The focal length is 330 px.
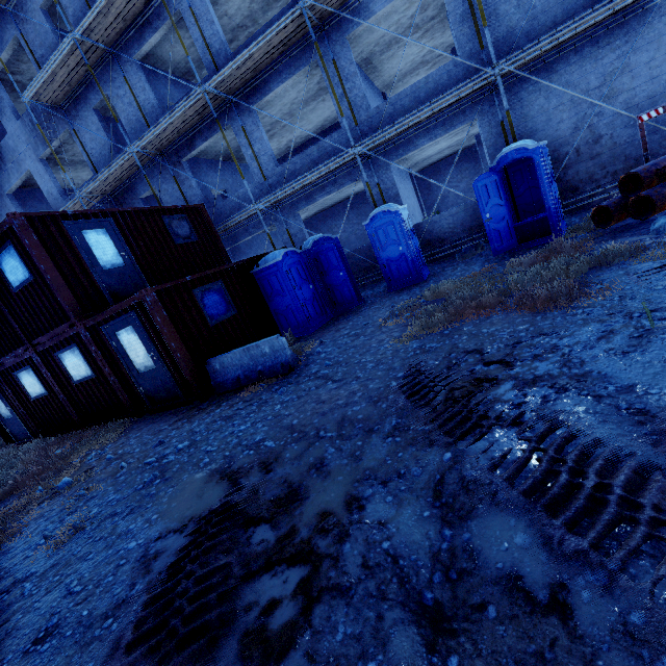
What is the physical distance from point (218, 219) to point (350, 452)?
1377 centimetres

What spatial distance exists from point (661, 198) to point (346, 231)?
16.5m

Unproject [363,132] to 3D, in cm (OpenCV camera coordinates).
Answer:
(105, -687, 1141)

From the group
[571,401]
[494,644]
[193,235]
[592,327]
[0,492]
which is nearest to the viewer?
[494,644]

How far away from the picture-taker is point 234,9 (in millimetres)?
13688

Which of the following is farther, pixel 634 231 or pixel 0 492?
pixel 0 492

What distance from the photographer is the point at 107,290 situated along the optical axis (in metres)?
8.44

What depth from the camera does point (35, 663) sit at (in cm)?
247

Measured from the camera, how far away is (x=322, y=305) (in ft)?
32.4

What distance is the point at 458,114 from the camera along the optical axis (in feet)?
33.9

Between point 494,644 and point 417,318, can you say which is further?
point 417,318

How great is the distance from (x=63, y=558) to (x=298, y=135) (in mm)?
19977

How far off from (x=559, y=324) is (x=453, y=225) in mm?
8421

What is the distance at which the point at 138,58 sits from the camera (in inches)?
528

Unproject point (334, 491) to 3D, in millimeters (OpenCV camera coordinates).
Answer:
(14, 1450, 3043)

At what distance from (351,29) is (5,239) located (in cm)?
1131

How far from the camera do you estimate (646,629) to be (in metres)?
1.40

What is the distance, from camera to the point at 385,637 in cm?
186

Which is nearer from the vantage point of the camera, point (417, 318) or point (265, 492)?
point (265, 492)

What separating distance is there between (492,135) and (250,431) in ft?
36.4

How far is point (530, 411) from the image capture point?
111 inches

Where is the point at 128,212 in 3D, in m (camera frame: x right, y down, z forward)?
(-5.88, -3.45, 9.57)

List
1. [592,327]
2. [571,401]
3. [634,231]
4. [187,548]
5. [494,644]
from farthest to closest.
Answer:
[634,231]
[592,327]
[187,548]
[571,401]
[494,644]
